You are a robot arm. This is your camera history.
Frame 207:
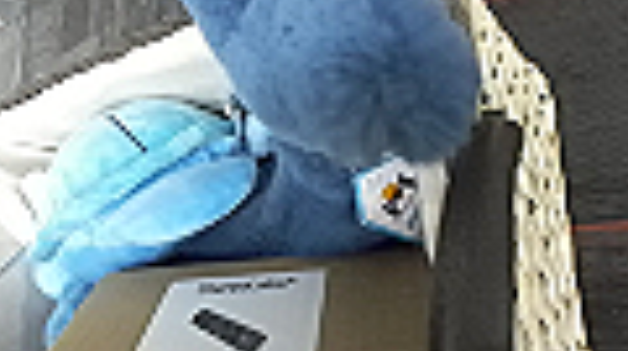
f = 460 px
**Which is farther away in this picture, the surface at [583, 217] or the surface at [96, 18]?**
Looks like the surface at [96, 18].

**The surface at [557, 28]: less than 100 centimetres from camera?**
Yep.

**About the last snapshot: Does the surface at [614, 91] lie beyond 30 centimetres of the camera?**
Yep.

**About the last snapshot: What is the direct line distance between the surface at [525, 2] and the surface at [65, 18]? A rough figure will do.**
roughly 142 centimetres

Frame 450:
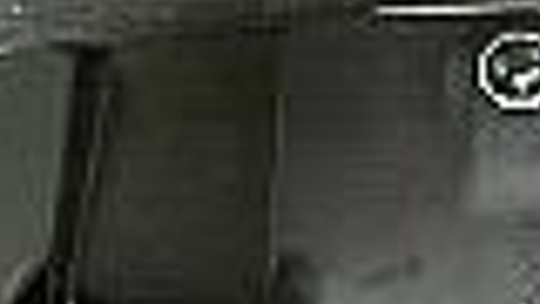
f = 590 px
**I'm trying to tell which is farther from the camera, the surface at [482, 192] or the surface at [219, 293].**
That's the surface at [219, 293].

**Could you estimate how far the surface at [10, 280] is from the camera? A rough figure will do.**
Maybe 50 centimetres.

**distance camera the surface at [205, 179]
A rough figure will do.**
50 centimetres.

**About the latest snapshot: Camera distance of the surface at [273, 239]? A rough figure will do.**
About 44 centimetres from the camera.

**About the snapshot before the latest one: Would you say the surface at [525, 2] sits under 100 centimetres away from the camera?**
Yep.

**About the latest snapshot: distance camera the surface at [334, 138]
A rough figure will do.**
Depth: 44 centimetres.

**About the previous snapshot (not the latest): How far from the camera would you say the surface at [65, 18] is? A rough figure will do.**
149 centimetres, roughly.

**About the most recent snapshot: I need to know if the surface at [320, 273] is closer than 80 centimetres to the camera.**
Yep.

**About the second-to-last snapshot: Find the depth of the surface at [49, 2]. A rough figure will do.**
That's 158 centimetres.

